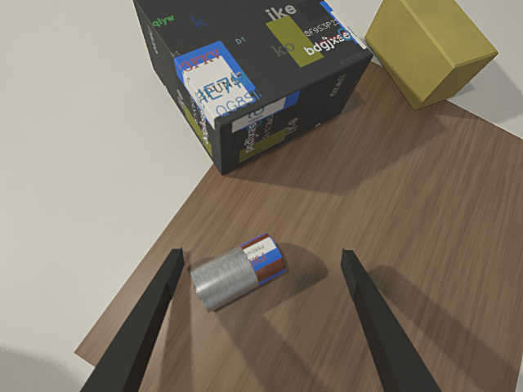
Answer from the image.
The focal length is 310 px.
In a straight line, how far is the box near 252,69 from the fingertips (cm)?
10.8 centimetres
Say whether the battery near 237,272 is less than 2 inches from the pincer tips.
yes
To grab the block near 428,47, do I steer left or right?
right
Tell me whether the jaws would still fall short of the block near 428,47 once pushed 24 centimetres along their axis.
no
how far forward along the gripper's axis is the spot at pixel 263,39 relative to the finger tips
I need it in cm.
5.6 centimetres
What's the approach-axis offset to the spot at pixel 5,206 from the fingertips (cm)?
2.1 centimetres
